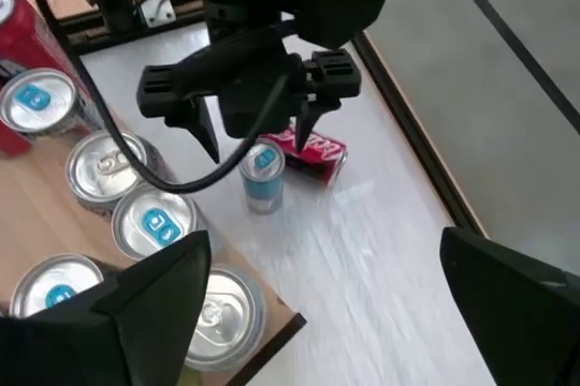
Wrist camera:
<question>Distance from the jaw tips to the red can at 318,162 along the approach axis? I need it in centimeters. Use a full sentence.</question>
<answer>Counting only the direction the gripper points, the red can at 318,162 is ahead of the jaw tips by 35.8 centimeters.</answer>
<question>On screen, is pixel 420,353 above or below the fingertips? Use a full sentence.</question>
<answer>In the photo, pixel 420,353 is below the fingertips.</answer>
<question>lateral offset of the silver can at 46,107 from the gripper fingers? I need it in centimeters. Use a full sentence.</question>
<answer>The left/right displacement of the silver can at 46,107 relative to the tool tip is 18.1 centimeters to the left.</answer>
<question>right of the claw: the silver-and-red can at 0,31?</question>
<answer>no</answer>
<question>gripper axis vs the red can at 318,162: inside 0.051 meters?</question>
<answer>no</answer>
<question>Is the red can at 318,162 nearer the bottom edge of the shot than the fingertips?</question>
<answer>No.</answer>
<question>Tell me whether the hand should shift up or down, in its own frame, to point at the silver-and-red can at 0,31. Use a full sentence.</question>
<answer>For pointing at the silver-and-red can at 0,31, the required vertical shift in the tool frame is up.</answer>
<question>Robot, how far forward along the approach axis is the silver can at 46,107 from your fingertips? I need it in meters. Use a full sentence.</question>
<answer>The axial distance from the jaws to the silver can at 46,107 is 0.147 meters.</answer>
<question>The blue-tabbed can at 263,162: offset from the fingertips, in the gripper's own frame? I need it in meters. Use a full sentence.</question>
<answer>Using the gripper's own axes, the move from the fingertips to the blue-tabbed can at 263,162 is 0.044 meters to the left, 0.049 meters down and 0.279 meters forward.</answer>
